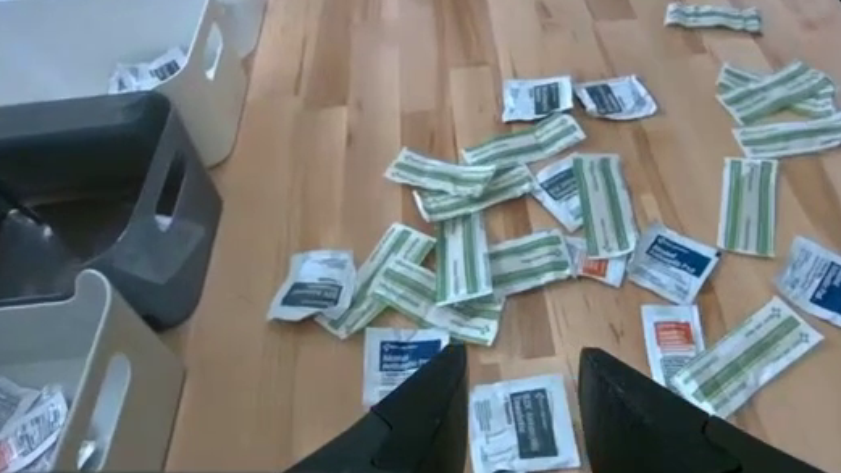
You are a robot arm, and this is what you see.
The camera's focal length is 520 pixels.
Query: Which border of the frame, right or left, lies nearest the white packet seen at column 825, row 283?
Result: right
Query: Which side of the gripper, from the camera's view, would a correct description put the white packet seen at column 825, row 283 on, right or left?
Result: right
Query: Suppose a hand presses on the camera-view right side of the green-and-white bandage strip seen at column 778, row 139 and shoves it sideways; will the green-and-white bandage strip go toward the gripper or away from the gripper?
Result: toward the gripper
